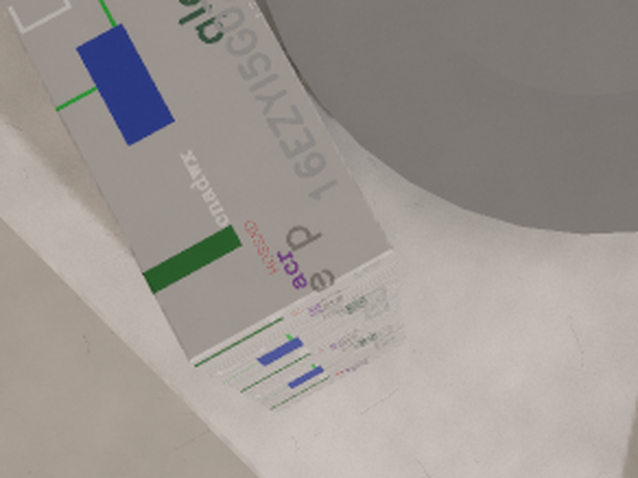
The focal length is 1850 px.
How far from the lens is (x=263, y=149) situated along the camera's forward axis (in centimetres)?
45.4

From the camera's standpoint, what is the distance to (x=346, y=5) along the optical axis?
73.2cm

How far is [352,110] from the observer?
0.72 meters

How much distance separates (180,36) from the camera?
45.9 cm
